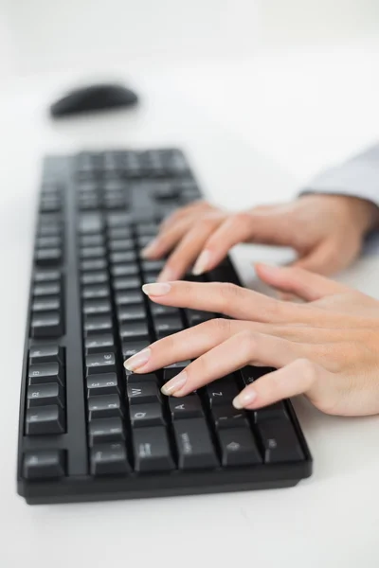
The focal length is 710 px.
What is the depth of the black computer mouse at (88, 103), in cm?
102.9
